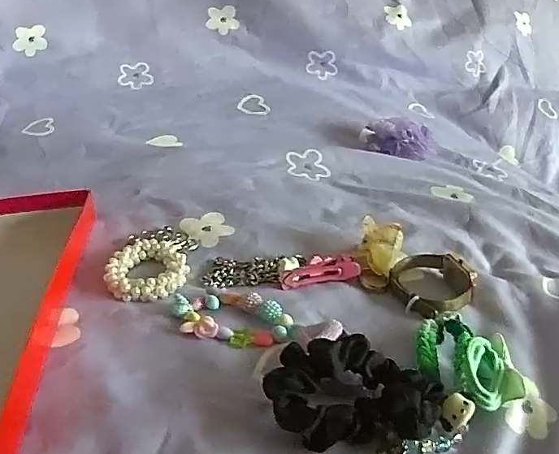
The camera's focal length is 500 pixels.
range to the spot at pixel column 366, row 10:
652 millimeters
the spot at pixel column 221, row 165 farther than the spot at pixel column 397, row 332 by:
162 millimeters
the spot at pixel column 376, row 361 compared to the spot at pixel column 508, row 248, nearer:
The spot at pixel column 376, row 361
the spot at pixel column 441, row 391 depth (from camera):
230 millimeters
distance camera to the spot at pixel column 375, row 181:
473 millimeters
